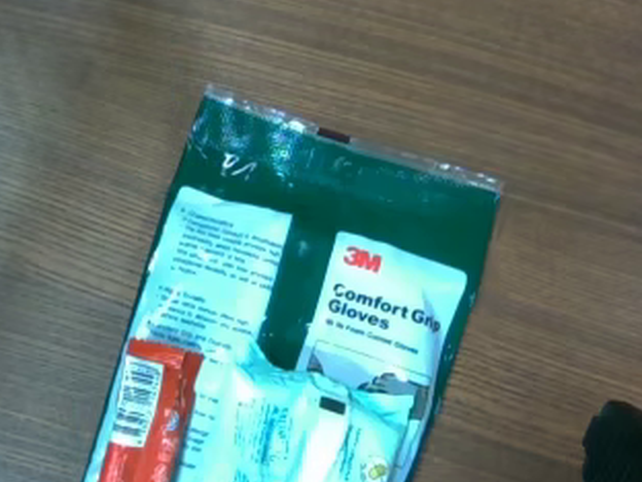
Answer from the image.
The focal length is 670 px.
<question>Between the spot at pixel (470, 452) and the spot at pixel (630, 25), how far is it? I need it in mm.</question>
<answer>218 mm</answer>
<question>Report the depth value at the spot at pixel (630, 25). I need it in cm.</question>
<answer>34 cm</answer>
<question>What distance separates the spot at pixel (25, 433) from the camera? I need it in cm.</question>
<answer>27 cm</answer>
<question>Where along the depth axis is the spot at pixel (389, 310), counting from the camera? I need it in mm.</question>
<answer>299 mm</answer>
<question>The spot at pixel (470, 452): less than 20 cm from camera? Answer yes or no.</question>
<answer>No</answer>
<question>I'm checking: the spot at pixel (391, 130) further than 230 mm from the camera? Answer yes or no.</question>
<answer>Yes</answer>
